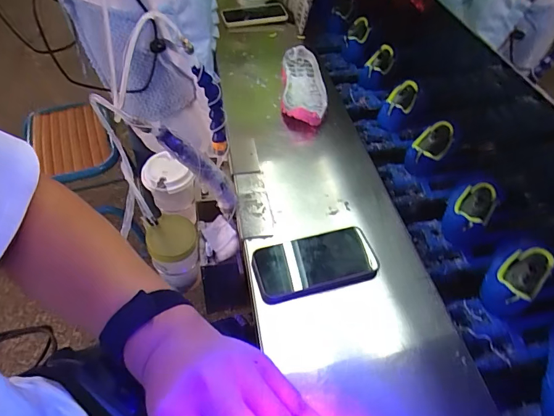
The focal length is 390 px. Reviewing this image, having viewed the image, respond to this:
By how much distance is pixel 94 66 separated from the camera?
2.717ft

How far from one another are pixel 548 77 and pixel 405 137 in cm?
41.2

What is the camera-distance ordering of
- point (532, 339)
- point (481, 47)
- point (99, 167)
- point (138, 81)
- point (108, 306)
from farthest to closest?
point (99, 167), point (481, 47), point (138, 81), point (532, 339), point (108, 306)

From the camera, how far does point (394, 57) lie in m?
0.93

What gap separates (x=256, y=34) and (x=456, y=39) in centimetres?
51.6

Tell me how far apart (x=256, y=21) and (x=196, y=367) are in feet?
3.48

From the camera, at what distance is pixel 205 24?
769mm

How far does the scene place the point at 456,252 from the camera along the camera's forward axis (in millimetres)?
618

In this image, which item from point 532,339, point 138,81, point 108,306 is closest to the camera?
point 108,306

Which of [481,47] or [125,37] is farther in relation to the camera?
[481,47]

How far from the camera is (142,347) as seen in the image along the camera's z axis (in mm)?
276

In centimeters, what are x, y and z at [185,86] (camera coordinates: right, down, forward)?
(-19.7, -26.0, 83.9)

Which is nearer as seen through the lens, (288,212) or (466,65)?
(288,212)

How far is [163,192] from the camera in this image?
690mm

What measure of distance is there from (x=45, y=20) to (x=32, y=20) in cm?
4.9

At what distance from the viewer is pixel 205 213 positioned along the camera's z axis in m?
0.70

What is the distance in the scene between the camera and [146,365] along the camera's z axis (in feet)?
0.89

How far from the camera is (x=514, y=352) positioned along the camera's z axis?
51.7cm

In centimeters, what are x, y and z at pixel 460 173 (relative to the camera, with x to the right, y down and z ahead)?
(35.1, -6.7, 74.7)

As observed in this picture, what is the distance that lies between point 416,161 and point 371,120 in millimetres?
166

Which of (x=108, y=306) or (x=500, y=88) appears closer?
(x=108, y=306)

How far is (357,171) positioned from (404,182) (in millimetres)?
110

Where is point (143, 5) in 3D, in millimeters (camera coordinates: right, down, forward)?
(-247, -374, 723)
